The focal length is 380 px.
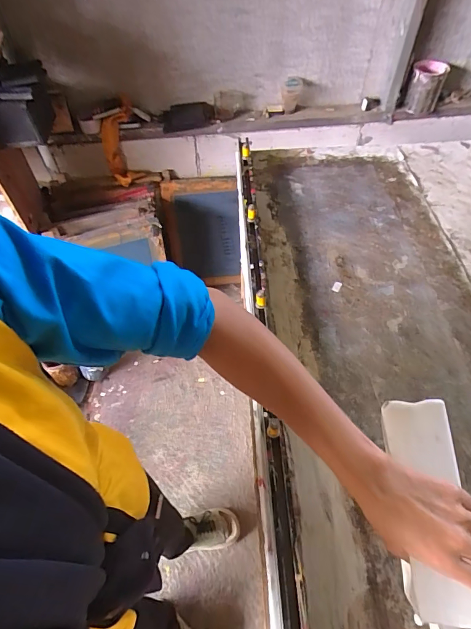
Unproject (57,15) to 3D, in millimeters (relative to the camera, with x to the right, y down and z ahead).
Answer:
(-531, -890, 1126)

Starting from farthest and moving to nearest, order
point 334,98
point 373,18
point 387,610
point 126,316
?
1. point 334,98
2. point 373,18
3. point 387,610
4. point 126,316

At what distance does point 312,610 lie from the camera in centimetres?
41.3

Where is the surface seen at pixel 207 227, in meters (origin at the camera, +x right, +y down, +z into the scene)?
(-0.109, -0.339, 1.471)

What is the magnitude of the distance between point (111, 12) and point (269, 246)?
0.95m

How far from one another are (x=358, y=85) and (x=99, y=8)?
0.85 metres

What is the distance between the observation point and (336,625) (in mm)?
405

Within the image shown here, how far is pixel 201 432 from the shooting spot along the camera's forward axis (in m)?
1.32

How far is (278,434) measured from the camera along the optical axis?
0.48 m

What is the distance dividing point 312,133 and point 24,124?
3.008 ft

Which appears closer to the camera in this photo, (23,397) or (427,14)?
(23,397)

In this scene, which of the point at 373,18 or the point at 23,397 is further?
the point at 373,18

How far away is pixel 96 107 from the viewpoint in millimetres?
1211

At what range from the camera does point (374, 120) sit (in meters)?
1.35

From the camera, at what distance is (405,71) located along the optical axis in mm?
1295

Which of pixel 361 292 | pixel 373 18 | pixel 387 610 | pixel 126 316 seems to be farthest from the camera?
pixel 373 18

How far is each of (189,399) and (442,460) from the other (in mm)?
1105

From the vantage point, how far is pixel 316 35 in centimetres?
116.0

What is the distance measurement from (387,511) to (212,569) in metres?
0.97

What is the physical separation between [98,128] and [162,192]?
29.1cm

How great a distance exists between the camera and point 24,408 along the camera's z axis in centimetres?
23.3

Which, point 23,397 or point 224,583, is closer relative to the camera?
point 23,397

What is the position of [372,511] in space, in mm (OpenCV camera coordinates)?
(118, 170, 326)
